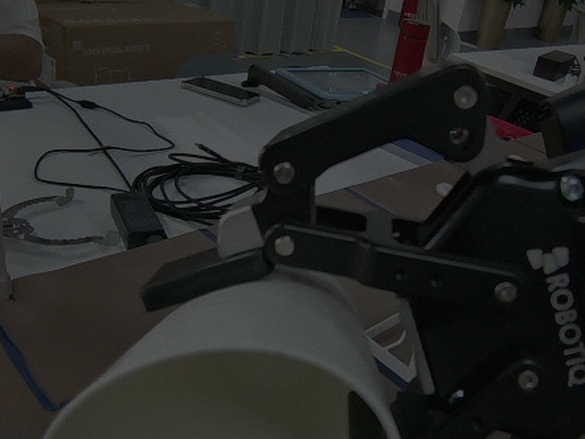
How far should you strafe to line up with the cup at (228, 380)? 5.1 centimeters to the left
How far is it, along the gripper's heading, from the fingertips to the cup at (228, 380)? 3.5 centimeters
